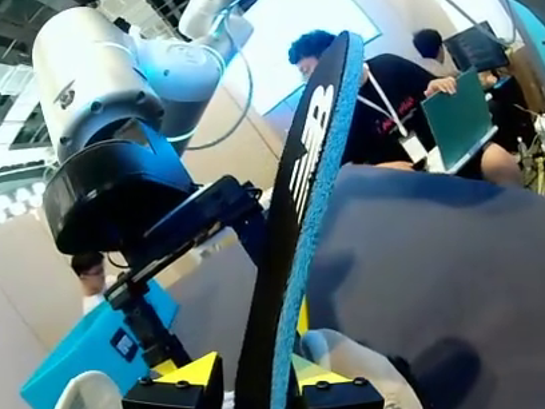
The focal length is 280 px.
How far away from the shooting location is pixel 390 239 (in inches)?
14.59

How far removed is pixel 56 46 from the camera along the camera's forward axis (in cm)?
17.1

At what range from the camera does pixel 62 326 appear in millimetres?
1524

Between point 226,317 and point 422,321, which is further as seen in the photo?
point 226,317

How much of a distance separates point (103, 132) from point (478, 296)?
32.7 centimetres

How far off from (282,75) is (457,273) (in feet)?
5.862

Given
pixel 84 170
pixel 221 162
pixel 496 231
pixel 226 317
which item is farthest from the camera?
pixel 221 162

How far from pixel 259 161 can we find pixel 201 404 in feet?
7.274

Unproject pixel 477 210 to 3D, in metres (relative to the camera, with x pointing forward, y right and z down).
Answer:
(0.290, 0.260, -0.003)

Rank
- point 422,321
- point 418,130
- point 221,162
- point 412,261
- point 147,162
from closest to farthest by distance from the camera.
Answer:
point 147,162 → point 422,321 → point 412,261 → point 418,130 → point 221,162

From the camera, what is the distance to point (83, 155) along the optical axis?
0.110 meters

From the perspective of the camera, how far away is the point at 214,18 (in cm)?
48.5

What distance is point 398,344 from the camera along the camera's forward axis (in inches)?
8.10

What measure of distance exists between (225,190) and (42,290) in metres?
2.267

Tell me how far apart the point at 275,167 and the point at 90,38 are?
2.082 metres

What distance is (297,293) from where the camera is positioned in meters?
0.080

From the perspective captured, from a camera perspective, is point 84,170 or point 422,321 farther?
point 422,321

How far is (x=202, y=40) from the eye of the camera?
0.486 metres

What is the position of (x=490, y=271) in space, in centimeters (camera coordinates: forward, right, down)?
(20.0, 20.6, 5.3)

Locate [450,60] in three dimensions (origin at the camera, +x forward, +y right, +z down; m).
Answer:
(1.858, 1.537, -1.304)

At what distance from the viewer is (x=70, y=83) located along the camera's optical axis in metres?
0.159

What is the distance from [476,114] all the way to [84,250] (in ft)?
3.455

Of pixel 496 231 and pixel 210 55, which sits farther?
pixel 210 55
